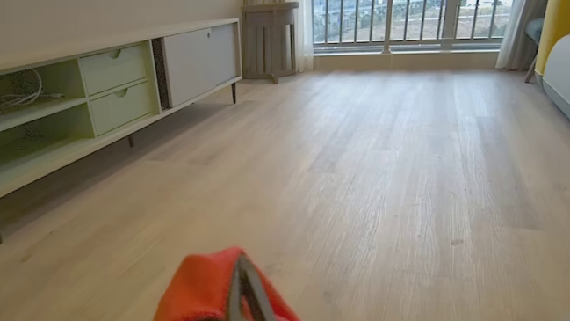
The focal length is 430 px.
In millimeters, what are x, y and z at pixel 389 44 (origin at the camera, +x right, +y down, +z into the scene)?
(848, -948, 3861)

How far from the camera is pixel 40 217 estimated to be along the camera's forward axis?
55.42 inches

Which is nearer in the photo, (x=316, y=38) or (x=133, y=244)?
(x=133, y=244)

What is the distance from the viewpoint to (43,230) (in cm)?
131.7

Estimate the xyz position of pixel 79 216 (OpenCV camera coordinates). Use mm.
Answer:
(-702, 192, 1398)

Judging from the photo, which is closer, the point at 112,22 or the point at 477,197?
the point at 477,197

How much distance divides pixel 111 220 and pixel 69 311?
46.6 centimetres

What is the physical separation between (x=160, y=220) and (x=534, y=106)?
2.01 meters

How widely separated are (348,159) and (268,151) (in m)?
0.35

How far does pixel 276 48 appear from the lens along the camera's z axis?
140.90 inches

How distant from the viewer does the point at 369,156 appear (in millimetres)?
1834

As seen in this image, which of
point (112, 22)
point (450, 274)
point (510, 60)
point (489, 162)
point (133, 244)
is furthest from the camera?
point (510, 60)

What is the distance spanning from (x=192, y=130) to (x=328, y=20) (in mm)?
2096

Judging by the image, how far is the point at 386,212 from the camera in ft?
4.49

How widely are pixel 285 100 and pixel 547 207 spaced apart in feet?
5.84

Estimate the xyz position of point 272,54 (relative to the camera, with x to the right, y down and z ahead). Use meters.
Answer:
(-0.108, -0.841, 3.586)

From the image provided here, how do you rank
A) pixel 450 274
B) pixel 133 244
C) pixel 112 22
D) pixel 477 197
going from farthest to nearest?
pixel 112 22
pixel 477 197
pixel 133 244
pixel 450 274

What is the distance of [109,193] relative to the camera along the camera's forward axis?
5.195ft

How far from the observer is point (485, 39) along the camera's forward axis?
12.276 ft

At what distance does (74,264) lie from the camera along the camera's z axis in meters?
1.13

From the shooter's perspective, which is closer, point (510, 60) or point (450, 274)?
point (450, 274)

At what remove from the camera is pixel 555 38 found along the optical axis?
8.612 feet

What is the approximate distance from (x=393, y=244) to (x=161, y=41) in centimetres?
135.0
